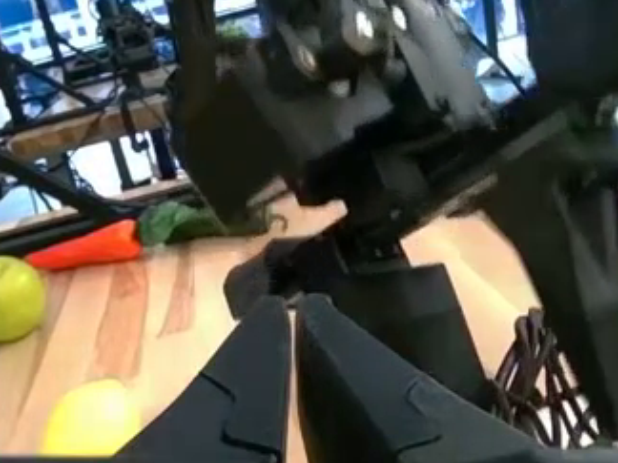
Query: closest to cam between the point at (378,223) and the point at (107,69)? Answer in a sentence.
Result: From the camera's viewpoint, the closer of the point at (378,223) and the point at (107,69) is the point at (378,223).
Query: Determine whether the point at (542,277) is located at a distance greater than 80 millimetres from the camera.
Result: yes
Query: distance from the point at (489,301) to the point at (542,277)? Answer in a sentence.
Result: The 3D distance between the point at (489,301) and the point at (542,277) comes to 284 millimetres.
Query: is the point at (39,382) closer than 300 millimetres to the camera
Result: no
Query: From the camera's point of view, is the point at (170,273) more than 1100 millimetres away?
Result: no
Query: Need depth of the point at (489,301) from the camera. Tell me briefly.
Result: The depth of the point at (489,301) is 462 millimetres.
